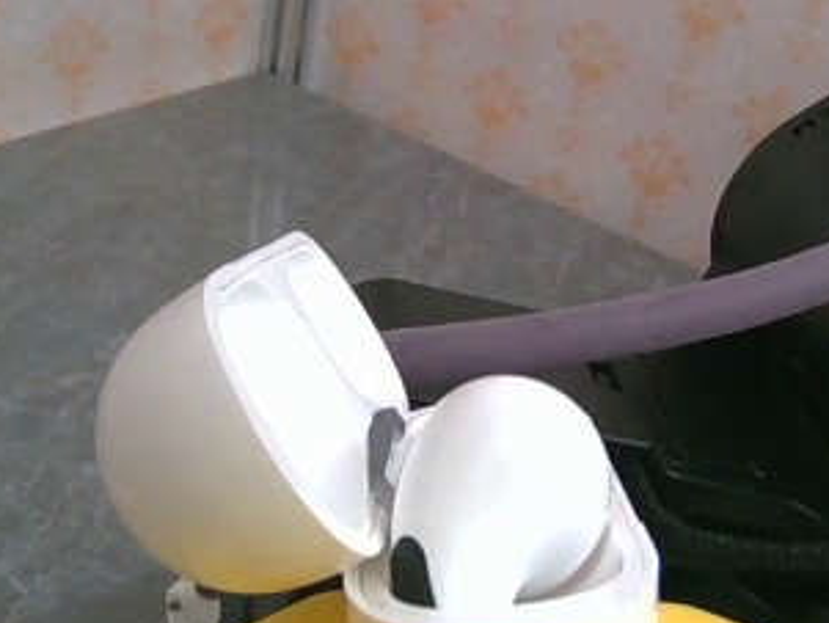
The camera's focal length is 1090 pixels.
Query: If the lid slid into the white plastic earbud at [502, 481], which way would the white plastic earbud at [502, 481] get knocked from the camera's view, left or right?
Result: Right.
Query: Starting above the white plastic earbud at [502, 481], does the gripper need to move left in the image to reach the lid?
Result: Yes.
